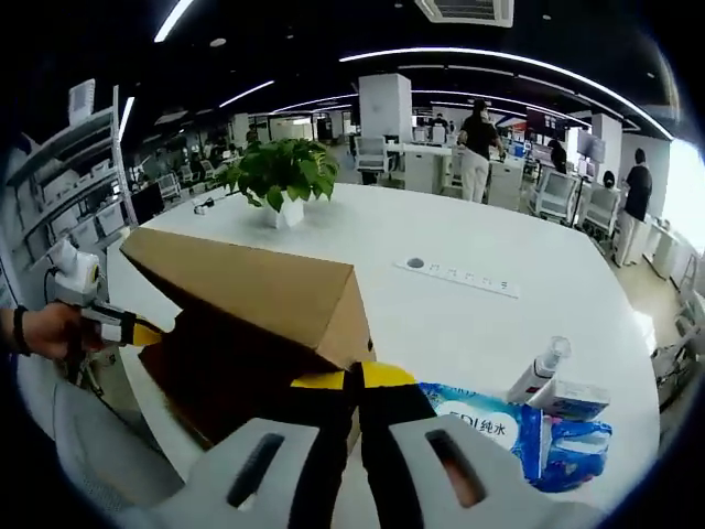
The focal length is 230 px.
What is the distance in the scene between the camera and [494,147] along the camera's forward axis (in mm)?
2006

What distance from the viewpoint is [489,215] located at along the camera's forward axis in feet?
2.50

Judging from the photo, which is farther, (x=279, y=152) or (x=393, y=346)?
(x=279, y=152)

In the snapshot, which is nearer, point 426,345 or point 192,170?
point 426,345

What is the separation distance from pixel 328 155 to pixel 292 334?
71.4 cm

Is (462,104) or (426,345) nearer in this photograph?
(426,345)

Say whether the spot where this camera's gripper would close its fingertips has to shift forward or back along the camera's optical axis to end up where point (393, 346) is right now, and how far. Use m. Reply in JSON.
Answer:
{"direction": "forward", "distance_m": 0.207}

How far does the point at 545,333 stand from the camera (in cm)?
30.2

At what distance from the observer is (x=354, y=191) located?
3.427ft

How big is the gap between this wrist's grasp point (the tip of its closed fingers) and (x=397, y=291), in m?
0.32

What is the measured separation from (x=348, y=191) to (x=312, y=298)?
101.9 centimetres

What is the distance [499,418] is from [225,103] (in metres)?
6.76

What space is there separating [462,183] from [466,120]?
0.76m

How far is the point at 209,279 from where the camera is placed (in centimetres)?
10.3

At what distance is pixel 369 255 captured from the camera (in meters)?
0.56

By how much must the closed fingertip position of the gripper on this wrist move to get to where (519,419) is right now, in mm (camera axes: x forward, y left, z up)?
(42, -182, -129)

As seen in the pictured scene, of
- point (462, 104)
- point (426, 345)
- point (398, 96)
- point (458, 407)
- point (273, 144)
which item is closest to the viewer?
point (458, 407)

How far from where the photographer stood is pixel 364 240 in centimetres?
62.6

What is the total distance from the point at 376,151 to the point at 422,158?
2.188 feet

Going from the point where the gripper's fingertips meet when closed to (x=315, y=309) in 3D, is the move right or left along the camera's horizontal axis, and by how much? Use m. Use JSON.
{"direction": "left", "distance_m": 0.025}

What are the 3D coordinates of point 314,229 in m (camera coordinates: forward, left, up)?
(0.702, 0.120, 0.095)

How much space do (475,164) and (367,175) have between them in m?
1.74

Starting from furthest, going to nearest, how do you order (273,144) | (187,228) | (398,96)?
1. (398,96)
2. (187,228)
3. (273,144)

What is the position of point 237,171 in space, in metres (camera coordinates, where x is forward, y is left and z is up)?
(0.605, 0.352, 0.271)

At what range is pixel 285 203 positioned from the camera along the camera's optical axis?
2.283ft

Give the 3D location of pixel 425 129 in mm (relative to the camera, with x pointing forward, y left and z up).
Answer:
(4491, -1637, 2979)

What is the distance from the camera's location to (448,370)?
285 millimetres
